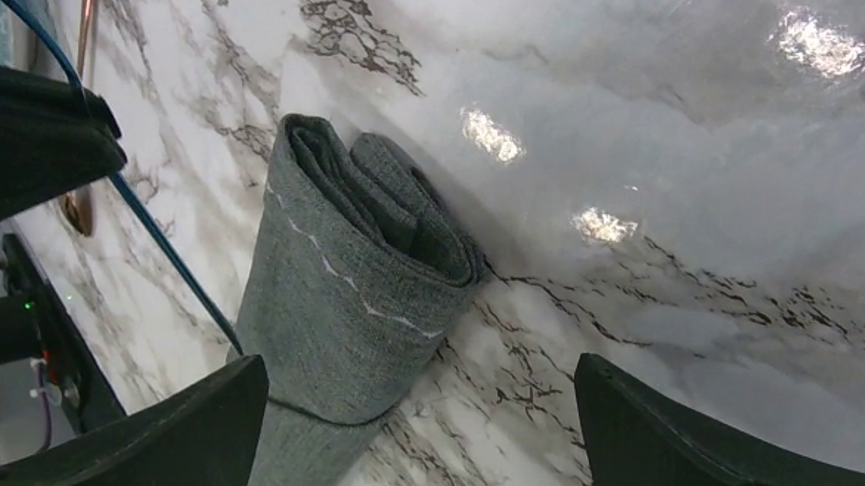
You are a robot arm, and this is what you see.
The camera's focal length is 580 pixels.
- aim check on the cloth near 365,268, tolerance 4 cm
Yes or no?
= yes
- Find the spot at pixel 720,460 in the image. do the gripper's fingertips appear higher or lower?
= higher
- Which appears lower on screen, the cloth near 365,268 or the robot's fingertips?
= the robot's fingertips
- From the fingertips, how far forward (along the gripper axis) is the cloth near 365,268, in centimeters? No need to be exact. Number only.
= 4
